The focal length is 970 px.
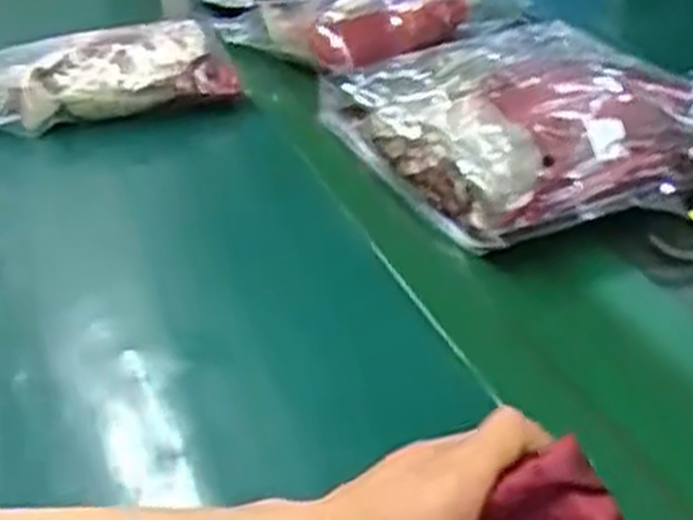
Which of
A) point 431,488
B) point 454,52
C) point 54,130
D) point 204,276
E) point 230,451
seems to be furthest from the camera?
point 204,276

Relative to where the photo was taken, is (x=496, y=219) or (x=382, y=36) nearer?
(x=496, y=219)

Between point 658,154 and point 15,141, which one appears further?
point 15,141

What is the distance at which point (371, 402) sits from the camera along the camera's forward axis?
0.888m

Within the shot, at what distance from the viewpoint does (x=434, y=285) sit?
32.96 inches

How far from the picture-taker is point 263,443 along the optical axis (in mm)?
916

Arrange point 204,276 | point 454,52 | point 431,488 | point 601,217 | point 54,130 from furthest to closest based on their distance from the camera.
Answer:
point 204,276 → point 54,130 → point 454,52 → point 601,217 → point 431,488

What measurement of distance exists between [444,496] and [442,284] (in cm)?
34.1

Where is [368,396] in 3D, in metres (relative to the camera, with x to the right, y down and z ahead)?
(0.019, 0.123, 0.889)

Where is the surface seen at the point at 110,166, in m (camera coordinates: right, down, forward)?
(-0.296, -0.118, 1.196)

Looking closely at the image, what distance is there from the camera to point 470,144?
33.64 inches

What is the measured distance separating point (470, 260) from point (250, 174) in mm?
488

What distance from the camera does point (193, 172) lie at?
47.63 inches

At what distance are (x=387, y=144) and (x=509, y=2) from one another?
1.122ft

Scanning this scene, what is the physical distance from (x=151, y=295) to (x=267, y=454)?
0.616 m

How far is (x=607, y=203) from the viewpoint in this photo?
0.785m

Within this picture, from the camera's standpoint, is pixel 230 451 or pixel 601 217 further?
pixel 230 451

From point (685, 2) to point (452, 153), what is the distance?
2.824 ft

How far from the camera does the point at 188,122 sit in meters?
1.160

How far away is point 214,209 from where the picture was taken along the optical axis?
1290 millimetres

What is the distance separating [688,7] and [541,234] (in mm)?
945

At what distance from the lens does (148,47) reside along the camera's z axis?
113.0 cm

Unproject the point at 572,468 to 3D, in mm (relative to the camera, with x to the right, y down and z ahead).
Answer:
(115, 107, 510)
